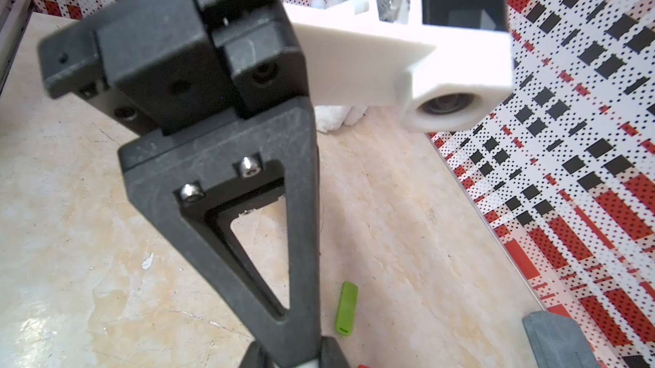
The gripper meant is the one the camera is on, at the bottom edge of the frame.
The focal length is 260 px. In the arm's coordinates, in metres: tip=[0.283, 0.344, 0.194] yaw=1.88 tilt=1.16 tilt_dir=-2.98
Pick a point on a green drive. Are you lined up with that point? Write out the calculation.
Green drive: at (346, 309)
Going straight down, the gripper lands at: (291, 360)
Error right in the image ≈ 0.123 m
Error up in the image ≈ 0.086 m
Image right, in the arm's axes = (cos(yaw), sin(yaw)) = (cos(1.88), sin(1.88)) = (-0.304, 0.953)
Image up, in the arm's axes = (-sin(yaw), cos(yaw)) = (-0.953, -0.304)
Move = error right · image right + error up · image up = 0.123 · (-0.304, 0.953) + 0.086 · (-0.953, -0.304) = (-0.119, 0.091) m
New position = tip + move = (0.283, 0.344) + (-0.119, 0.091) = (0.164, 0.435) m
Length of the move = √((-0.119)² + 0.091²) = 0.150 m
Lined up (within 0.02 m)? 0.150 ≥ 0.02, so no
